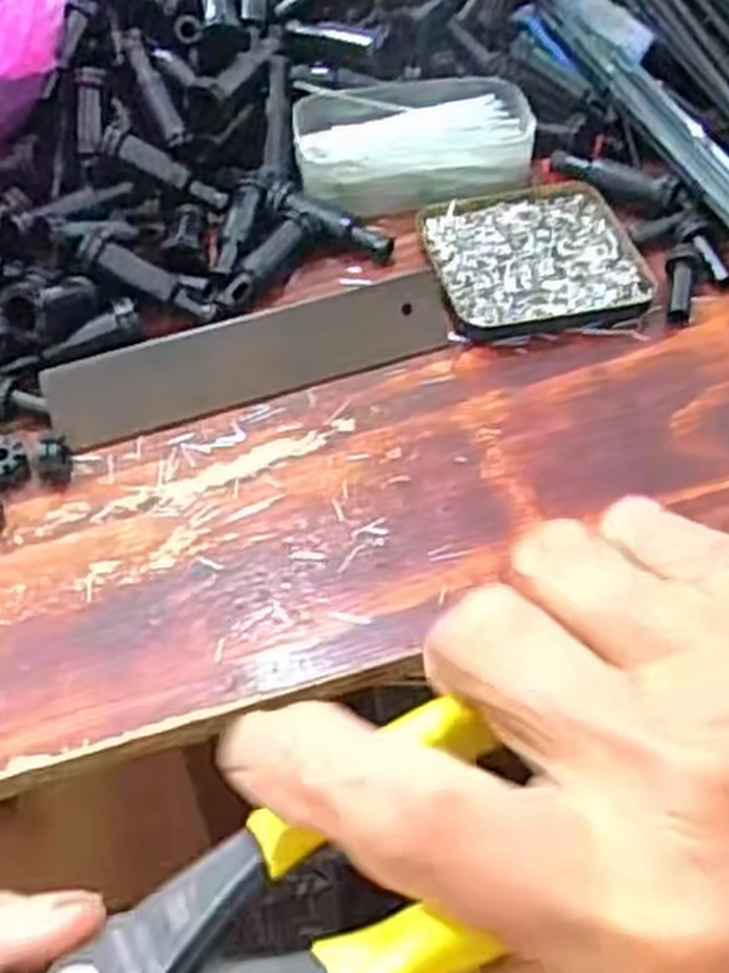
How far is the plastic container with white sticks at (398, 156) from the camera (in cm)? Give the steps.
Edges: (296, 162), (535, 125)
Actual size ≈ 12.5 cm
Size in the image = √((535 − 296)² + (162 − 125)²) = 242 px
Focal length ≈ 1050 px
Depth = focal length × actual size / size in the image = 1050 × 12.5 / 242 = 54.2 cm
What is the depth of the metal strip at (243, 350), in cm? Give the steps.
Edges: (49, 415), (445, 304)
Actual size ≈ 18.0 cm
Size in the image = √((445 − 49)² + (415 − 304)²) = 411 px
Depth = focal length × actual size / size in the image = 1050 × 18.0 / 411 = 46.0 cm
